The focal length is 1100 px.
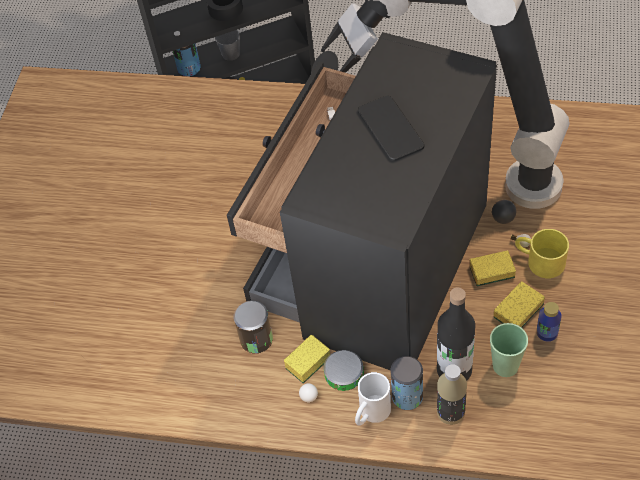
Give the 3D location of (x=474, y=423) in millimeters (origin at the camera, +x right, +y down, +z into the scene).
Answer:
(321, 381, 2287)

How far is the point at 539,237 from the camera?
8.131 feet

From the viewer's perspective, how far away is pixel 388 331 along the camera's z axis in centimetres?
223.8

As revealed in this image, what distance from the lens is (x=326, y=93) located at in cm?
245.7

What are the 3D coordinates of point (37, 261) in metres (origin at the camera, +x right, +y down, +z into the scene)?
(-0.671, 0.051, 2.616)

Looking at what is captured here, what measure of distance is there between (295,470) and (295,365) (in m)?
0.848

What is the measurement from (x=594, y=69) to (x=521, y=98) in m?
1.670

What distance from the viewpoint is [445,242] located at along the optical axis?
2.282 m

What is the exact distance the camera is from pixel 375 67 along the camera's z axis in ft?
7.368

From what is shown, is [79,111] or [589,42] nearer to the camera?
[79,111]

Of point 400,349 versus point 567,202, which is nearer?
point 400,349

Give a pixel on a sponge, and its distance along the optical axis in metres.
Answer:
(492, 268), 2.469 metres

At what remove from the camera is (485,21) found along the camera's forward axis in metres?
2.192

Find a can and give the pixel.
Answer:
[253, 327]

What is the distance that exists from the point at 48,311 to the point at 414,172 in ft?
3.170

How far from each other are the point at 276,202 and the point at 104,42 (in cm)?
212.5

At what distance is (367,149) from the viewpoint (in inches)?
83.56

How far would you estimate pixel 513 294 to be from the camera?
2.424 m

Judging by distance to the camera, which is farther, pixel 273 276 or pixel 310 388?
pixel 273 276
